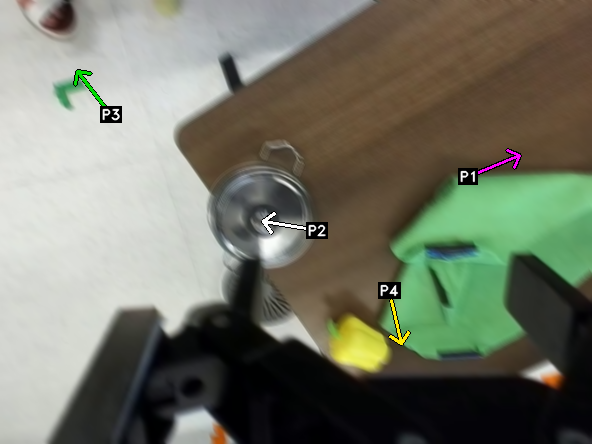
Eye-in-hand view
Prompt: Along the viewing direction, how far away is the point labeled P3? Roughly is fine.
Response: Along the camera's viewing axis, the point labeled P3 is 106 cm out.

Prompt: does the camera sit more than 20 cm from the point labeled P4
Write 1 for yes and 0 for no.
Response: 1

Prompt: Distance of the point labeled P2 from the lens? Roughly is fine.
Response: The point labeled P2 is at a depth of 41 cm.

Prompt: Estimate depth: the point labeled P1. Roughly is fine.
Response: In this image, the depth of the point labeled P1 is roughly 43 cm.

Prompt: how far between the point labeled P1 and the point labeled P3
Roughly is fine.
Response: A string stretched from the point labeled P1 to the point labeled P3 would measure 100 cm.

